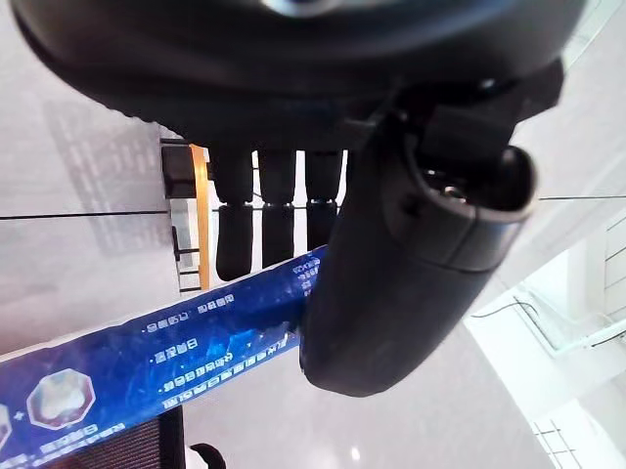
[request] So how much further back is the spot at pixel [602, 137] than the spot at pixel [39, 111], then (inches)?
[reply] Subtracting the depth of the spot at pixel [39, 111] from that of the spot at pixel [602, 137] gives 11.1 inches.
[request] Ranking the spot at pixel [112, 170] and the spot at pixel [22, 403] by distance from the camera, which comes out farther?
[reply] Given the spot at pixel [112, 170] and the spot at pixel [22, 403], the farther one from the lens is the spot at pixel [112, 170].
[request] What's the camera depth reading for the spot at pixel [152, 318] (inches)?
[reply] The distance between the lens and the spot at pixel [152, 318] is 3.6 inches.
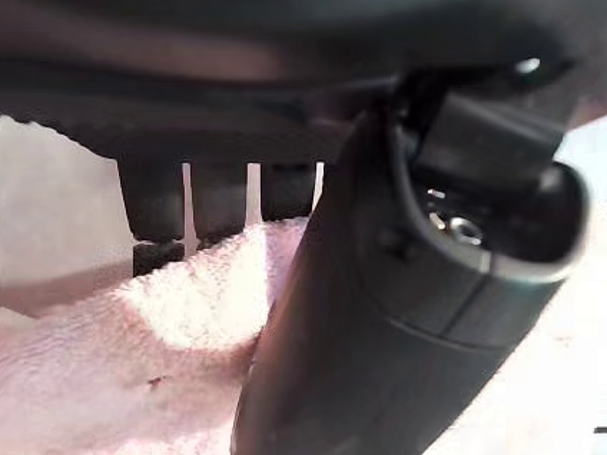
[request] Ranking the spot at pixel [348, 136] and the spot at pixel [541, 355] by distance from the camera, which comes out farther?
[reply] Given the spot at pixel [348, 136] and the spot at pixel [541, 355], the farther one from the lens is the spot at pixel [541, 355].
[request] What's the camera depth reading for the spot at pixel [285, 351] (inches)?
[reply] The distance between the lens and the spot at pixel [285, 351] is 3.3 inches.
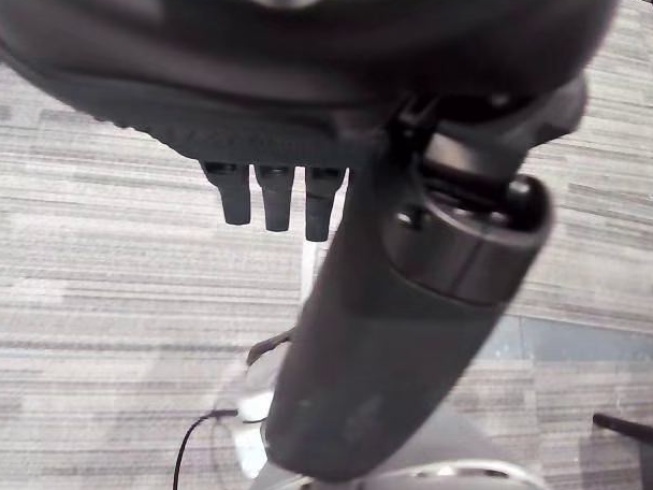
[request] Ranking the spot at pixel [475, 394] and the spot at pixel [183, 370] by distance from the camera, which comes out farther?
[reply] Given the spot at pixel [475, 394] and the spot at pixel [183, 370], the farther one from the lens is the spot at pixel [475, 394].
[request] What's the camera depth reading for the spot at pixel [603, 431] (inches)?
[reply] The distance between the lens and the spot at pixel [603, 431] is 27.2 inches.
